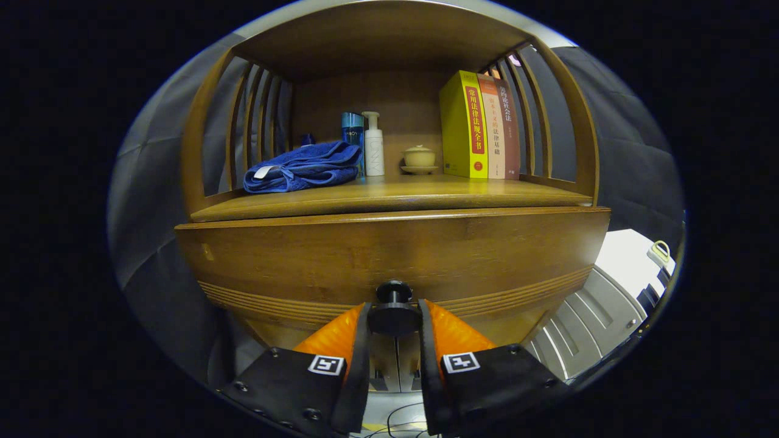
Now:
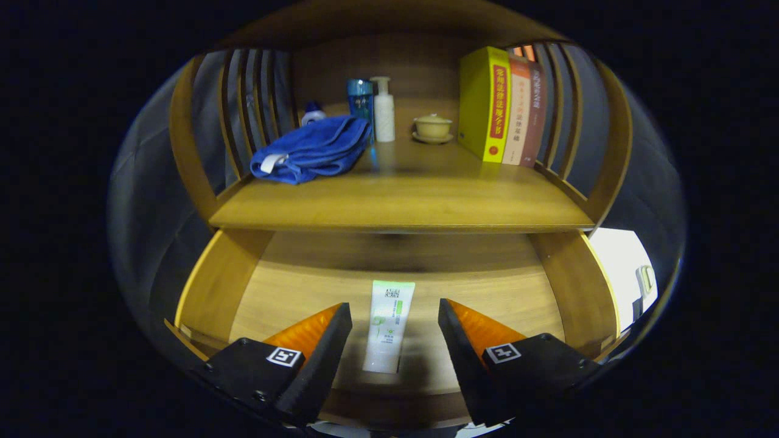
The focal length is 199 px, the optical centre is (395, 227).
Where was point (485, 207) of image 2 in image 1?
[482, 190]
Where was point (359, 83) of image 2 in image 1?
[351, 115]
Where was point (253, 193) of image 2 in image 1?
[242, 199]
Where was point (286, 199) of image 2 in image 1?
[274, 198]
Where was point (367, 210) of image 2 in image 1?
[358, 195]
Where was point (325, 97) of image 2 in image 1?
[320, 134]
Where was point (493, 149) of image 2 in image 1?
[477, 165]
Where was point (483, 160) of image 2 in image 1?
[470, 176]
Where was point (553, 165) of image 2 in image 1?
[536, 169]
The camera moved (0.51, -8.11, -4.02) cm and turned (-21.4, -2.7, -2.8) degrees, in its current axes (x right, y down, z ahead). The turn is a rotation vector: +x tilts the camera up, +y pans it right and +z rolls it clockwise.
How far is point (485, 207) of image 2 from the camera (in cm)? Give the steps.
Same point in image 1: (482, 190)
Lens distortion: too large to triangulate
Estimated depth ≈ 20.0 cm
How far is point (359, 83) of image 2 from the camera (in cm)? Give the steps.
Same point in image 1: (351, 115)
Lens distortion: too large to triangulate
Estimated depth ≈ 29.1 cm
